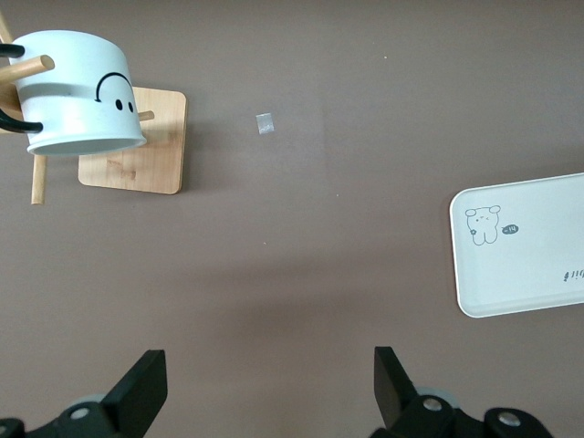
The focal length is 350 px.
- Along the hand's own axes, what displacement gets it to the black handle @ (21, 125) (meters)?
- It's 0.189 m to the left, 0.125 m up and 0.102 m forward.
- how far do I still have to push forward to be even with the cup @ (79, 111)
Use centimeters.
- 12.4 cm in the pointing direction.
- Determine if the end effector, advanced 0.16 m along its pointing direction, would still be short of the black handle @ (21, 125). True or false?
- false
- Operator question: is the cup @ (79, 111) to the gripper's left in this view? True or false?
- true
